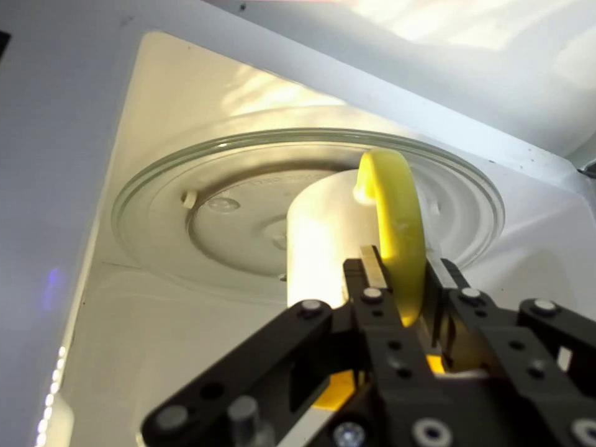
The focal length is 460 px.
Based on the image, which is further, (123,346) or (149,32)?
(123,346)

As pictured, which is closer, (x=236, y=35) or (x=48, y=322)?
(x=48, y=322)

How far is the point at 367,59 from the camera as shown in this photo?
0.785ft

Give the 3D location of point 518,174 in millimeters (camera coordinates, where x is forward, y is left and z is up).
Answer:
(258, -128, 28)

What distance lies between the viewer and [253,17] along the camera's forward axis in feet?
0.713

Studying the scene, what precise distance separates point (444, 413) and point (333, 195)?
140 millimetres

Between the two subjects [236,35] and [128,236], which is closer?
[236,35]

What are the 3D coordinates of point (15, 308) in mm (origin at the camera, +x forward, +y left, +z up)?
(113, 68, -21)

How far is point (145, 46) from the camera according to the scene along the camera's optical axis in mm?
175

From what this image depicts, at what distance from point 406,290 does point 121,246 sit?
228 millimetres

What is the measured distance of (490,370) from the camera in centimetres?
10.0

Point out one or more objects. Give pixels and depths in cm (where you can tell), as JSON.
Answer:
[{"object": "round clear glass turntable", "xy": [238, 236]}, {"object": "white cylindrical mug", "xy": [322, 242], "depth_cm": 19.4}]

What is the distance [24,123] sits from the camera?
0.440 feet

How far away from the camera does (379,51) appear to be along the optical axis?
23.4cm

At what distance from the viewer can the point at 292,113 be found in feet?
0.698

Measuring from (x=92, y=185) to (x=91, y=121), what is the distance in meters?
0.023

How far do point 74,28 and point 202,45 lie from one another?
4.5 cm

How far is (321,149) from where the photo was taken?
0.762ft
